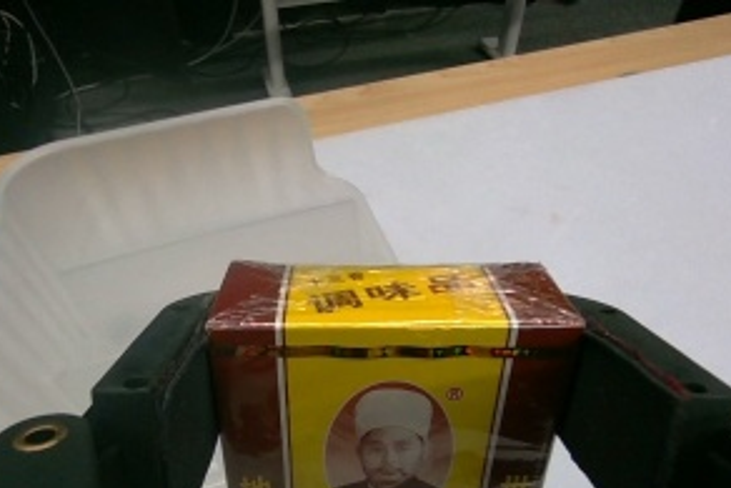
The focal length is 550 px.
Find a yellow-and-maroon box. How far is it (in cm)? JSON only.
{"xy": [394, 369], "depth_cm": 8.0}
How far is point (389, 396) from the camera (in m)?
0.08
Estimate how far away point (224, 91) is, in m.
1.54
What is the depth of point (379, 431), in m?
0.09
